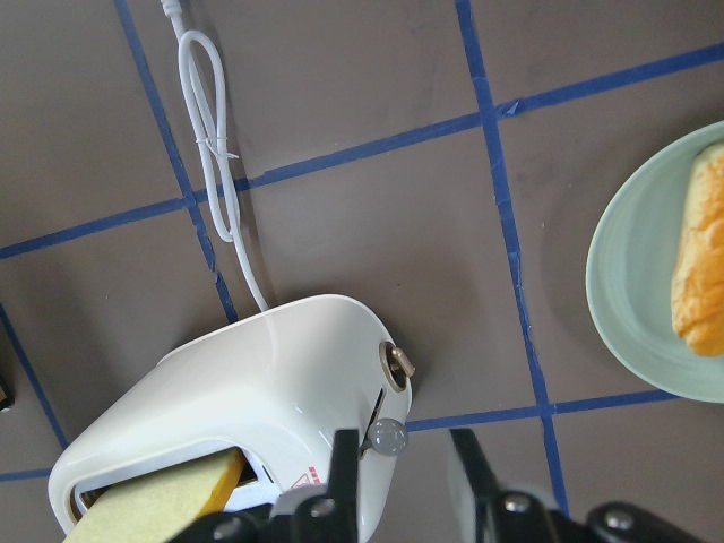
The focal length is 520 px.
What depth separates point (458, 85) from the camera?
36.6 cm

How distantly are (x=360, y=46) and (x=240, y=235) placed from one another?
17.1cm

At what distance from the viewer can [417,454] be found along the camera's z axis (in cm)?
46.6

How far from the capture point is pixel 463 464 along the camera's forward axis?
0.135 metres

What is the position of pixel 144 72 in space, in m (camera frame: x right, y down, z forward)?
(-0.175, -0.153, 0.408)

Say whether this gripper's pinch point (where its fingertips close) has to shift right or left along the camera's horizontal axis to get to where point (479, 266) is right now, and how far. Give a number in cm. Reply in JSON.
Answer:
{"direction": "right", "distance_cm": 7.4}

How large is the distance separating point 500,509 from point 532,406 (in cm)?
34.2

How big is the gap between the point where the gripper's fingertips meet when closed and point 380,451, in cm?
15.9

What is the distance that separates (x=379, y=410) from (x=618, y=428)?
8.15 inches

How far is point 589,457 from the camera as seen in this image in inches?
17.11

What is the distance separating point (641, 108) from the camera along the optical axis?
1.141 ft

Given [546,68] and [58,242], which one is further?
[58,242]

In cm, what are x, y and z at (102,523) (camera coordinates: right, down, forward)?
(-15.9, 15.3, 31.2)

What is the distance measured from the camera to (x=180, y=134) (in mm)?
418

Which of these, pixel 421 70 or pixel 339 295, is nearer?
pixel 421 70

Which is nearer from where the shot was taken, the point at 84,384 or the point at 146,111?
the point at 146,111

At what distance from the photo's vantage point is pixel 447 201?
1.288ft

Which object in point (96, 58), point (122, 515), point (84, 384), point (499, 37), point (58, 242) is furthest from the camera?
point (84, 384)

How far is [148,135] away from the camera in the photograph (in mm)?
424

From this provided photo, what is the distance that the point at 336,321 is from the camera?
39.1 centimetres

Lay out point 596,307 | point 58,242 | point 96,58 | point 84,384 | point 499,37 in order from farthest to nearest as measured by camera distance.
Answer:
point 84,384 > point 58,242 > point 96,58 > point 596,307 > point 499,37

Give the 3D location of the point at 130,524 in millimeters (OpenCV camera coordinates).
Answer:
(-137, 147, 299)

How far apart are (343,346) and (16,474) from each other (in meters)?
0.471

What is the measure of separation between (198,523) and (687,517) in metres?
0.472

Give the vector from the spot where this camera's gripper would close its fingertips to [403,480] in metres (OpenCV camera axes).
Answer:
(0.021, 0.134, 0.318)

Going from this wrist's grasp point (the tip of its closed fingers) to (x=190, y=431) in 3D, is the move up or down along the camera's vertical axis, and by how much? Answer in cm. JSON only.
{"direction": "down", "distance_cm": 3.6}

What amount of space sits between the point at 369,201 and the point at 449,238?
6.8cm
